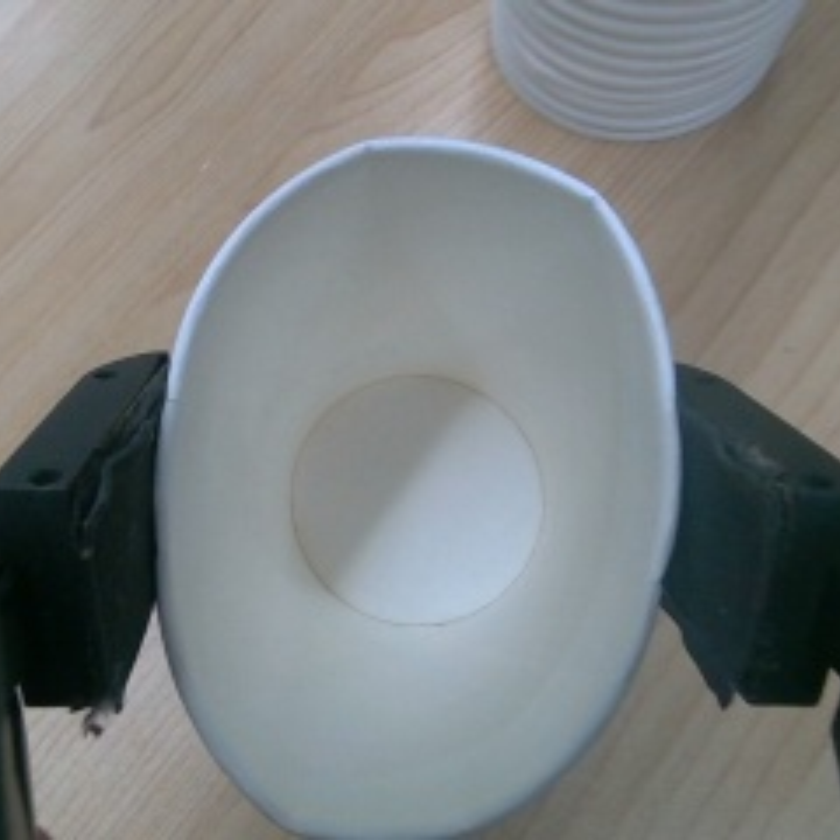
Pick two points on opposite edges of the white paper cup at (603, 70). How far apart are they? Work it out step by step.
True span ~ 6.1 cm
Opposite edges: (502, 70), (764, 70)
Apparent span = 764 - 502 = 262 px
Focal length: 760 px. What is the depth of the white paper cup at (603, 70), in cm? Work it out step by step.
Depth = focal length * true span / apparent span = 760 * 6.1 / 262 = 17.7 cm
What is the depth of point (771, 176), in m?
0.184
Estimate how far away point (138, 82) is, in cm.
21.8
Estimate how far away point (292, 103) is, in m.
0.209
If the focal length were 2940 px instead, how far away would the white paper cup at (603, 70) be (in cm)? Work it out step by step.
Depth = focal length * true span / apparent span = 2940 * 6.1 / 262 = 68.5 cm
